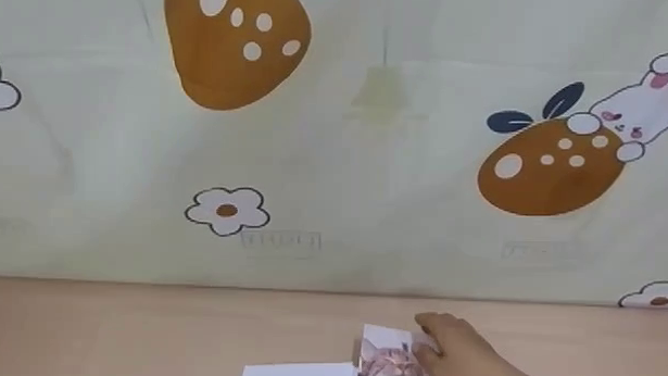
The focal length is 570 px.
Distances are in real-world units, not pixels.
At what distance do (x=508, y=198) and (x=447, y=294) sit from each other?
0.618ft

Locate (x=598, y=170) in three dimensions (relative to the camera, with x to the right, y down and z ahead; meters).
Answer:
(0.247, -0.017, 0.530)

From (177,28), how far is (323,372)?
403mm

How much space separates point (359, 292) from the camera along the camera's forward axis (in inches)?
28.22

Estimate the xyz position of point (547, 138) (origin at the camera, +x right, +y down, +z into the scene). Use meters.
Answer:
(0.191, -0.045, 0.507)

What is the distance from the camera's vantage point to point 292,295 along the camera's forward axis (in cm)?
71.4

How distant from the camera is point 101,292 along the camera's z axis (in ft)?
2.310

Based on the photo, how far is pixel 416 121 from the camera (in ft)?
1.638

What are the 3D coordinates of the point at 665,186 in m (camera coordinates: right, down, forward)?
(0.316, -0.002, 0.539)

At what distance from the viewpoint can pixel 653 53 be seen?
433 millimetres

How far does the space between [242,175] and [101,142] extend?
0.136 m

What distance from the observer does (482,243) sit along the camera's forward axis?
62.9cm

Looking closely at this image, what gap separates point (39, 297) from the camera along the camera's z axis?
0.697m

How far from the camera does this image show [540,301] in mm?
708

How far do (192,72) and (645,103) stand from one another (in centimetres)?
37.3

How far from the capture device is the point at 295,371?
0.640 m
